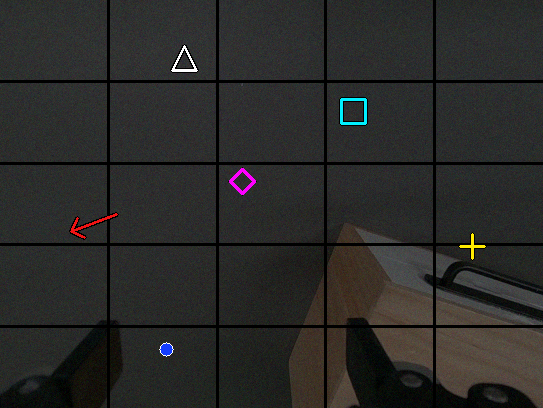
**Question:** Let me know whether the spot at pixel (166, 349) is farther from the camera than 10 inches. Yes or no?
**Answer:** Yes.

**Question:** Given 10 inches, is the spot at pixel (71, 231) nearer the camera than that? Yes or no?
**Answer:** No.

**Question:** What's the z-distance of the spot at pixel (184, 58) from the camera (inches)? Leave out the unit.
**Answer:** 21

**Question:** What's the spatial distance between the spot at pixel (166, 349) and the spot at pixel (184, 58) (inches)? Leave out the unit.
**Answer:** 18

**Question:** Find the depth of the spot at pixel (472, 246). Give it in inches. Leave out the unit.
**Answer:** 24

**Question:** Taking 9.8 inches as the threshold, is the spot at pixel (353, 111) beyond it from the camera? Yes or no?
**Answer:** Yes.

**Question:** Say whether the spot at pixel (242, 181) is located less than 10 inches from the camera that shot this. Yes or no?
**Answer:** No.

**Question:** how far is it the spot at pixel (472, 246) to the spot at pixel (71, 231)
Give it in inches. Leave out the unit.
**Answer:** 24

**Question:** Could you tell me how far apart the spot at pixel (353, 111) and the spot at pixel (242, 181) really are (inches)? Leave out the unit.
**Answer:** 7

